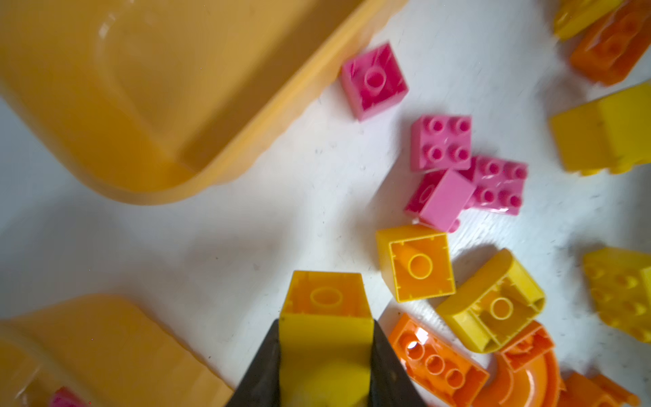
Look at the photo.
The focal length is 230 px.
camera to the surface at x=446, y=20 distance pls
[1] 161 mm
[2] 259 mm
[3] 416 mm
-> 1
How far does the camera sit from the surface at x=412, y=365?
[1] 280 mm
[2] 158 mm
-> 2
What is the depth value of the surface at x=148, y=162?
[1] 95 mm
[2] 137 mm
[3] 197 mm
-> 2
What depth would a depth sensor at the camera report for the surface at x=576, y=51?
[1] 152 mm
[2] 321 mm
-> 1
